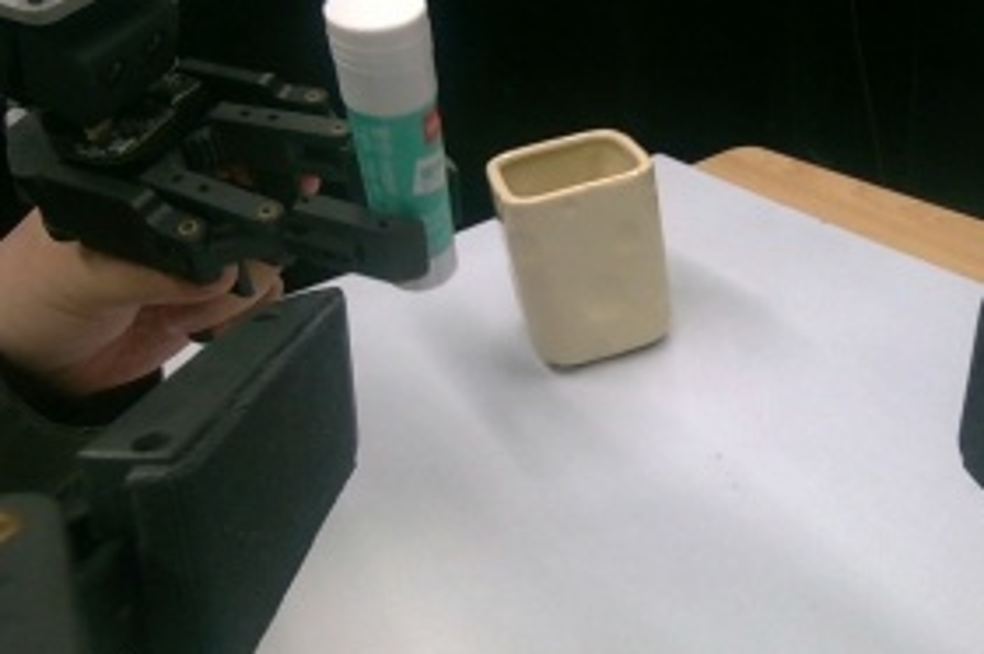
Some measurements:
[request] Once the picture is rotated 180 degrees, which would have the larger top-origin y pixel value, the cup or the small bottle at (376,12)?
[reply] The small bottle.
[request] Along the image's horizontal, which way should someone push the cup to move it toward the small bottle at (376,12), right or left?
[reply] Left.
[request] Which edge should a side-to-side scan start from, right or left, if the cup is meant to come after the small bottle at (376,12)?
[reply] Left.
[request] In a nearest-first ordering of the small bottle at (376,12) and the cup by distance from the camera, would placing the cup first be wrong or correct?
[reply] Wrong.
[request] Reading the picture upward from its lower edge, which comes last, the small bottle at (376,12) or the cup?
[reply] The small bottle.
